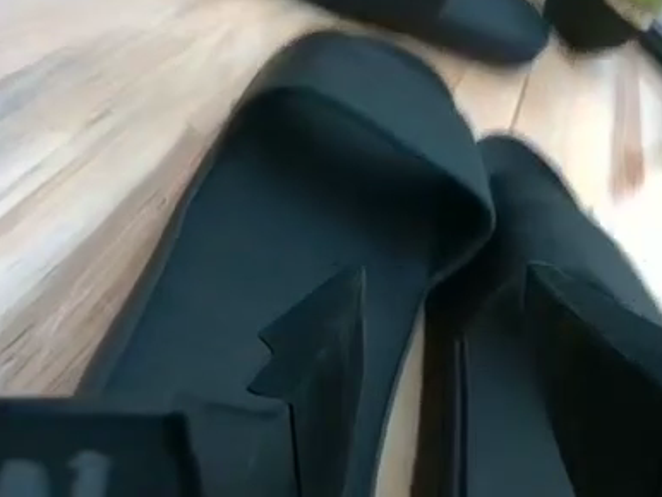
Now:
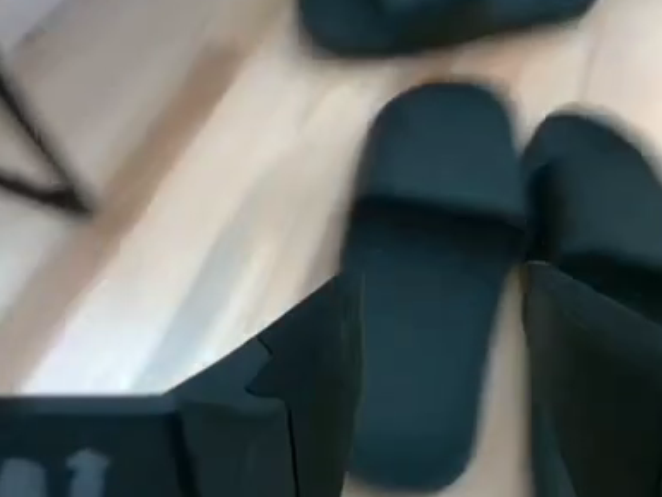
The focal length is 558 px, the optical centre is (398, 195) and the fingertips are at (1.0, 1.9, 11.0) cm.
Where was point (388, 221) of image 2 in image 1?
[276, 161]
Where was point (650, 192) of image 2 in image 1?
[603, 241]
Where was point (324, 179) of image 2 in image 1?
[193, 88]
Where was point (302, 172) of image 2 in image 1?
[164, 66]
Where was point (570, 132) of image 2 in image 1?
[518, 155]
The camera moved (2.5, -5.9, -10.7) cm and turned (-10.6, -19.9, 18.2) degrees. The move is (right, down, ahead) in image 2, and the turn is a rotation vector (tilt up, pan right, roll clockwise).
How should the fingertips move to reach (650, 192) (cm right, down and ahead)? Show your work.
Match in image 1: (603, 241)
Lens distortion: small
Without the rotation = (603, 241) rotated by (10.6, 19.9, -18.2) degrees = (857, 18)
Shift in x = 857 - 650 = 207 px
Pixels from centre = 857 - 398 = 459 px
Depth = (focal length * move right - pixels from centre * move ahead) / shift = (558 * 2.5 - 459 * (-10.7)) / 207 = (1395 - (-4911.3)) / 207 = 6306.3 / 207 = 30.5 cm
Right of the camera = (x - centre x) * depth / focal length = (650 - 398) * 30.5 / 558 = 13.8 cm
Down from the camera = (y - centre y) * depth / focal length = (192 - 195) * 30.5 / 558 = -0.2 cm
Offset = (right, down, depth) - fingertips = (13.8, -0.2, 30.5) - (1.0, 1.9, 11.0) = (12.8, -2.1, 19.5) cm
Between the fingers? no
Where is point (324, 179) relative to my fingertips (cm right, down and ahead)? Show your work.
Match in image 1: (193, 88)
Lens distortion: small
Without the rotation = (193, 88) rotated by (10.6, 19.9, -18.2) degrees = (350, 28)
Shift in y = 28 - 179 = -151 px
Pixels from centre = 28 - 195 = -167 px
Depth = (focal length * move down - pixels from centre * move ahead) / shift = (558 * (-5.9) - (-167) * (-10.7)) / (-151) = (-3292.2 - 1786.9) / (-151) = -5079.1 / (-151) = 33.6 cm
Right of the camera = (x - centre x) * depth / focal length = (324 - 398) * 33.6 / 558 = -4.5 cm
Down from the camera = (y - centre y) * depth / focal length = (179 - 195) * 33.6 / 558 = -1.0 cm
Offset = (right, down, depth) - fingertips = (-4.5, -1.0, 33.6) - (1.0, 1.9, 11.0) = (-5.5, -2.9, 22.6) cm
Between the fingers? no
